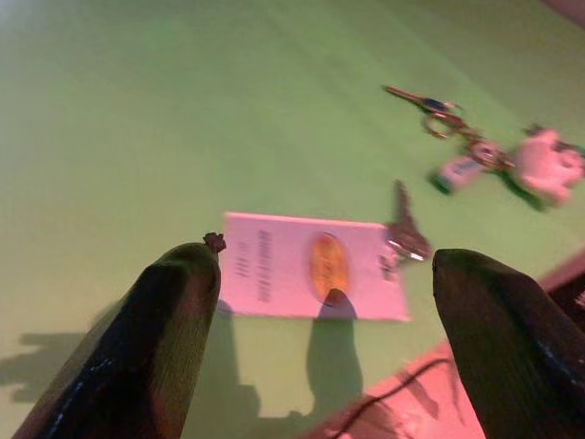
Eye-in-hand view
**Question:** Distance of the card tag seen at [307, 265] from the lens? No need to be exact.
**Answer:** 17 cm

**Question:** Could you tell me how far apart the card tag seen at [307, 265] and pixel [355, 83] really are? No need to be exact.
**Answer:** 16 cm

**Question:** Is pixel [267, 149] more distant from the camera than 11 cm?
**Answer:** yes

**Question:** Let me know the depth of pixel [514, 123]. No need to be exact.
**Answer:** 29 cm

